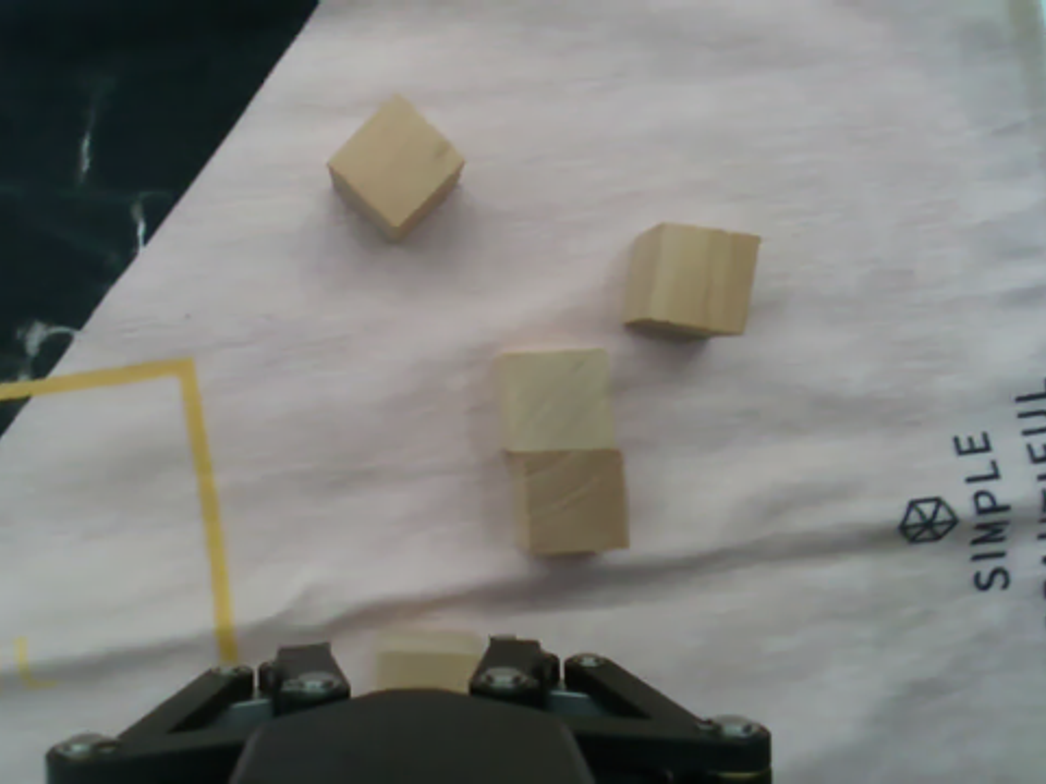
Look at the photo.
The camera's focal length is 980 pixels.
Would a person carrying the cloth at (816, 123) over to the wooden cube at (428, 660) have to move it toward the right or the left side of the photo?
Answer: Left.
Relative to the small block at (567, 482), which way is the cloth at (816, 123) in the photo: right or left?
Answer: Right.
As seen in the frame, should the cloth at (816, 123) be carried up or down to reach the small block at (567, 482)?
Answer: Down.
Is the small block at (567, 482) too wide to grasp if the fingers open to 20 mm? (yes/no)
Answer: Yes.
Using the cloth at (816, 123) as the origin, is the wooden cube at (428, 660) up or down along the image's vertical axis?
Answer: Down.
